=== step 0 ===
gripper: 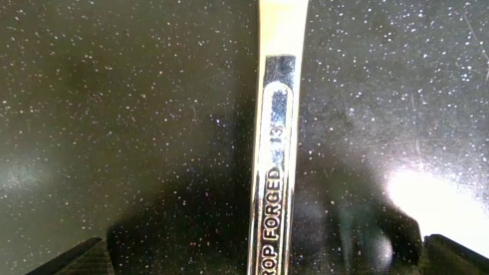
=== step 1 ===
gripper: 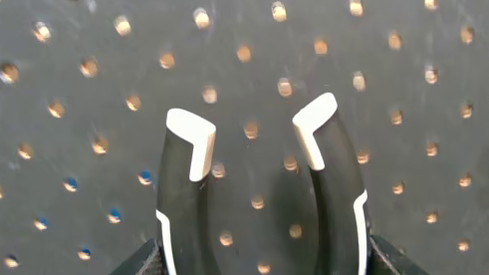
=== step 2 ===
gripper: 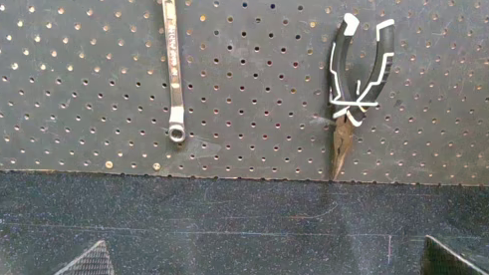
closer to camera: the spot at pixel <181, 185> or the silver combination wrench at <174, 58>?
silver combination wrench at <174, 58>
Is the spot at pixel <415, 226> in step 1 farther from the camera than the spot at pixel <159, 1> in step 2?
No
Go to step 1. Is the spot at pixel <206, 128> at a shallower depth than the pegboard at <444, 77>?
Yes
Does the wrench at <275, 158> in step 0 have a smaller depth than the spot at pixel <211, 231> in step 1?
Yes
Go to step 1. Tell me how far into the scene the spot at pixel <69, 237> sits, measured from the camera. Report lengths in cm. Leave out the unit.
11.7
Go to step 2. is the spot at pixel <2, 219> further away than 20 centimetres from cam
Yes
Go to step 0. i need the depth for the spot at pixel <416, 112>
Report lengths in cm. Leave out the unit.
9.7
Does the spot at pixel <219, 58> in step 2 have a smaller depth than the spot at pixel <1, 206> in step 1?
No
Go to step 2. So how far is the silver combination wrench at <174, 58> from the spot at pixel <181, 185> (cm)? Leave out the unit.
13.5
